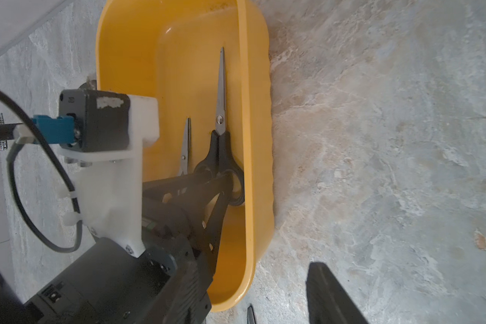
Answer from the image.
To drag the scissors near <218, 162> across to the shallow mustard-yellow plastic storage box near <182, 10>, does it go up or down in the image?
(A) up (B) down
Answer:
(A)
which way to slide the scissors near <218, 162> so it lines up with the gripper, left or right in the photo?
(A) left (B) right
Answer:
(B)
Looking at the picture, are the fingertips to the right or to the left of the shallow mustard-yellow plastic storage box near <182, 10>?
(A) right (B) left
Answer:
(A)
